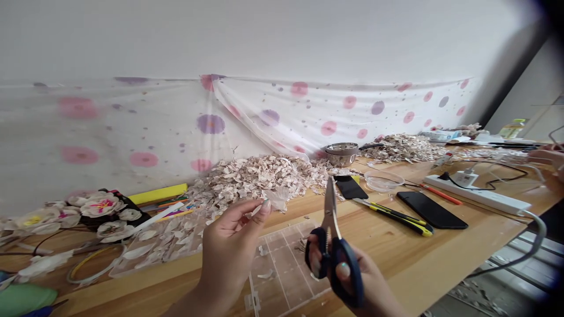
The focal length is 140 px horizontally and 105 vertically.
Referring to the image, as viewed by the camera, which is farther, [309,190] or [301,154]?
[301,154]

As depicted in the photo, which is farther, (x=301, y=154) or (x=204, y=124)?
(x=301, y=154)

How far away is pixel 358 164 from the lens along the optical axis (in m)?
0.72

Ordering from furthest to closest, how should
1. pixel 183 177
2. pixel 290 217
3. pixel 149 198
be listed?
pixel 183 177, pixel 149 198, pixel 290 217

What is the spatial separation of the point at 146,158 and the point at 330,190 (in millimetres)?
643

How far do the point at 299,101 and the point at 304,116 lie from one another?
0.08 m

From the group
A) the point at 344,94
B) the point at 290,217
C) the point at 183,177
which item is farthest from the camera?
the point at 344,94

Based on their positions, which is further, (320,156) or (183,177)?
(320,156)

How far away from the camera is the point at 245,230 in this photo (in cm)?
15.2

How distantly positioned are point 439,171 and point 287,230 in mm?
743

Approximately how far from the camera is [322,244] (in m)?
0.18

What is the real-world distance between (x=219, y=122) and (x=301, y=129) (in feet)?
1.15

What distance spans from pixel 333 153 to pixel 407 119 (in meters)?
0.68

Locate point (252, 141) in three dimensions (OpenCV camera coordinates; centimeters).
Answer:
(-13.5, -10.1, 59.8)

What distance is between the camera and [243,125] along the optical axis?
0.55 m

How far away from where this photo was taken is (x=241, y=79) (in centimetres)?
48.2

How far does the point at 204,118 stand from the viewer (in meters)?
0.49

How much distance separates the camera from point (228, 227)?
157mm

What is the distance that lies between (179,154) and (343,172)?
2.219ft

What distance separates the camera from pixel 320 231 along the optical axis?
0.611 ft

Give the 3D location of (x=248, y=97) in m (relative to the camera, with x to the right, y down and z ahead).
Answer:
(-0.128, -0.299, 0.501)

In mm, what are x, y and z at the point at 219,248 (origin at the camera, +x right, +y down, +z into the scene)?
(-65, 118, 138)

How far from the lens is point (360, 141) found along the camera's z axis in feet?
2.75
